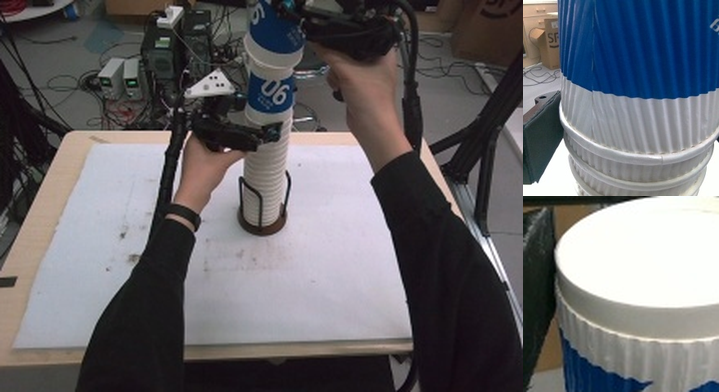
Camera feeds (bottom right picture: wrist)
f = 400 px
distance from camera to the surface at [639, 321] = 8 cm
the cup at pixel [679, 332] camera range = 8 cm
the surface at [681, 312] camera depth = 8 cm
